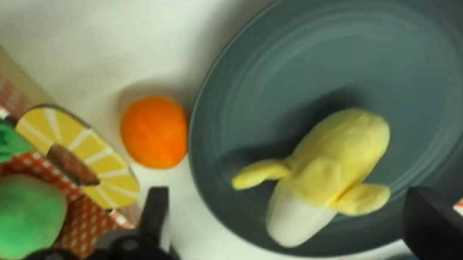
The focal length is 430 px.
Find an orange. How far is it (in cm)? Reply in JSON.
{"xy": [153, 119], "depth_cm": 30.9}
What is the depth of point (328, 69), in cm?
33.3
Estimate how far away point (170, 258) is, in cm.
11.0
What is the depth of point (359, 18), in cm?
31.0
